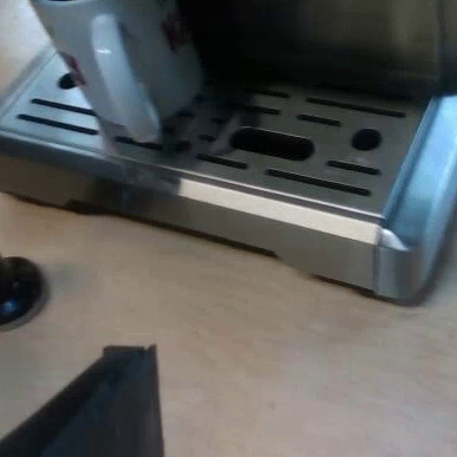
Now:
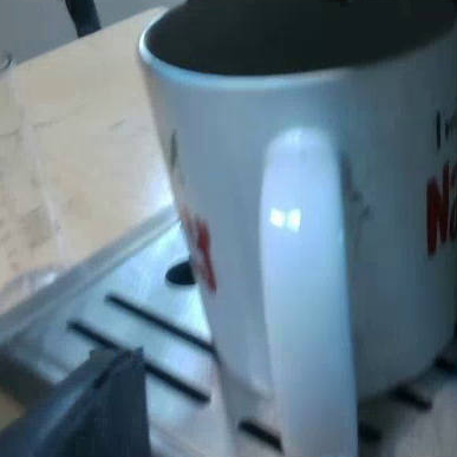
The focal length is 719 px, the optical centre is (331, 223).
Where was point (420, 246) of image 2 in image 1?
[167, 48]
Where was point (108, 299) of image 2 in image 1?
[32, 101]
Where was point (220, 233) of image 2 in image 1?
[81, 60]
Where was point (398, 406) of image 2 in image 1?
[181, 118]
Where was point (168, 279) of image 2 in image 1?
[60, 86]
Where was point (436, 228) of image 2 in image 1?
[172, 39]
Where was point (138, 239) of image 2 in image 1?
[35, 68]
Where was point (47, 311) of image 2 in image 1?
[4, 113]
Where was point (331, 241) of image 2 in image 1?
[122, 57]
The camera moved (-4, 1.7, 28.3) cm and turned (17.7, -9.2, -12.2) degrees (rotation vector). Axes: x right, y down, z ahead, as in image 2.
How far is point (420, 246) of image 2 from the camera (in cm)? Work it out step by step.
In image 1: (167, 48)
Lens distortion: small
With the camera's turn undone = (167, 48) rotated by (-17.7, 9.2, 12.2) degrees = (304, 257)
Disparity in x = 304 − 420 = -116 px
Pixels from centre = 304 − 331 = -27 px
Depth = (focal length × move right − pixels from centre × move ahead) / disparity = (719 × (-4) − (-27) × 28.3) / (-116) = (-2876 − (-764.1)) / (-116) = -2111.9 / (-116) = 18.2 cm
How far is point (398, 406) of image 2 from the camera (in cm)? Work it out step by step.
In image 1: (181, 118)
Lens distortion: small
With the camera's turn undone = (181, 118) rotated by (-17.7, 9.2, 12.2) degrees = (300, 324)
Disparity in x = 300 − 398 = -98 px
Pixels from centre = 300 − 331 = -31 px
Depth = (focal length × move right − pixels from centre × move ahead) / disparity = (719 × (-4) − (-31) × 28.3) / (-98) = (-2876 − (-877.3)) / (-98) = -1998.7 / (-98) = 20.4 cm
